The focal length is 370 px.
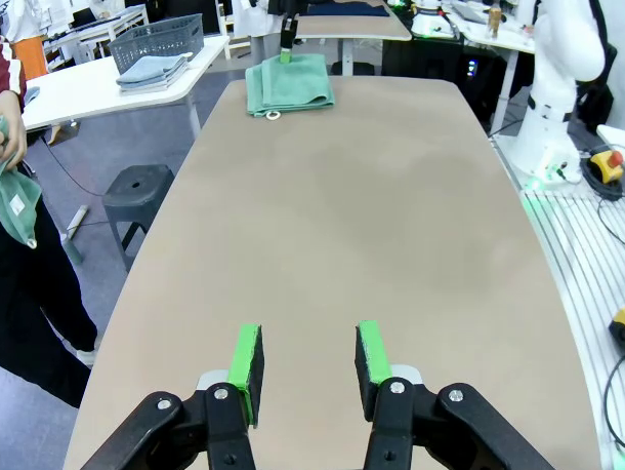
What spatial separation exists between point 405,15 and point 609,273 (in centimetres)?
180.5

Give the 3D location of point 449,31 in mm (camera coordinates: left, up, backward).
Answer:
(-695, 1037, -1611)

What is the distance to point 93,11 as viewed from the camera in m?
2.778

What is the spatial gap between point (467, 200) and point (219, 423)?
55.5 centimetres

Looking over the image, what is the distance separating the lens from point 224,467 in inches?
2.83

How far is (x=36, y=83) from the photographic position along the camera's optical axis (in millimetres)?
1261

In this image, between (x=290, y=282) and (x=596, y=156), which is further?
(x=596, y=156)

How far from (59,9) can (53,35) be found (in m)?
0.302

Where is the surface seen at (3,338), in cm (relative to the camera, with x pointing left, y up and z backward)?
(66.2, -21.5, -57.5)

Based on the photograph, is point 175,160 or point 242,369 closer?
point 242,369

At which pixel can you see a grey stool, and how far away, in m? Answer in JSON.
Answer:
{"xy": [136, 192], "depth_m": 1.355}

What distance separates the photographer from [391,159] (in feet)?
2.097

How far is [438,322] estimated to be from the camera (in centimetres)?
41.3

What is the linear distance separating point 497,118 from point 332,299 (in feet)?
6.603

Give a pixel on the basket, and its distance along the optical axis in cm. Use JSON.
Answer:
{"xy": [157, 38], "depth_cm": 103.3}

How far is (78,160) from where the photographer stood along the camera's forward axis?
7.774 feet

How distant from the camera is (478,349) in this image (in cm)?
38.5

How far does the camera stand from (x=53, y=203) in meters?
2.035

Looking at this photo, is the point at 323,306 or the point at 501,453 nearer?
the point at 501,453
